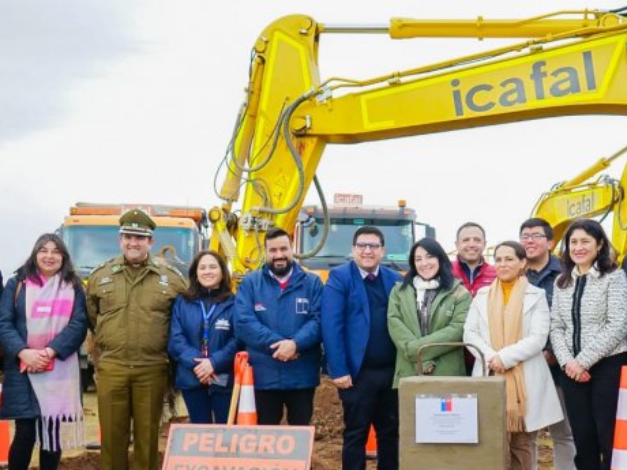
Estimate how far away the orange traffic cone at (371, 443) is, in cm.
841.4
